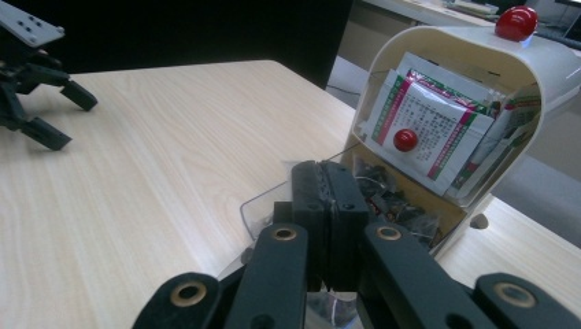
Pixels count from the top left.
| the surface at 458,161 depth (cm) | 21.2 |
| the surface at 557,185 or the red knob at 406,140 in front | red knob at 406,140 |
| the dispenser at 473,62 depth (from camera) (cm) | 21.9 |
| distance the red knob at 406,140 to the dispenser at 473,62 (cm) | 7.6 |
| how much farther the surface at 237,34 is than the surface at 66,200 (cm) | 79.2 |
